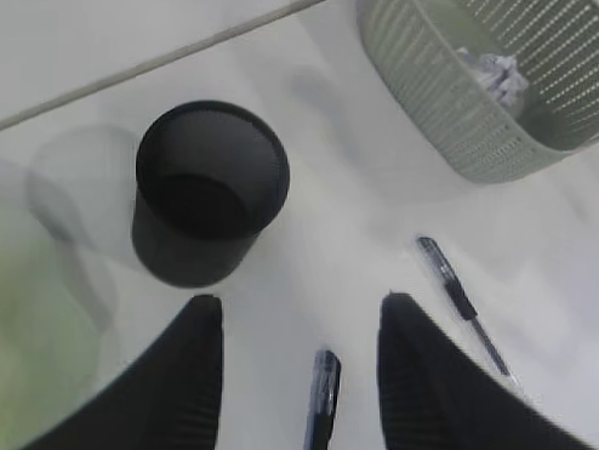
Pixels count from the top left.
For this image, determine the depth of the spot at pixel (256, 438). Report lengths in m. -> It's roughly 0.374 m from the lens.
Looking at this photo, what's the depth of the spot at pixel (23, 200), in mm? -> That's 377 mm.
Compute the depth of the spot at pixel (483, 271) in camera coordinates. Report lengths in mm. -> It's roughly 462 mm from the lens.
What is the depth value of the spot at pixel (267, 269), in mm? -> The camera is 411 mm from the spot at pixel (267, 269).
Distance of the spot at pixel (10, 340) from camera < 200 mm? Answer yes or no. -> no
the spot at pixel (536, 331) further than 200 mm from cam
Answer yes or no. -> yes
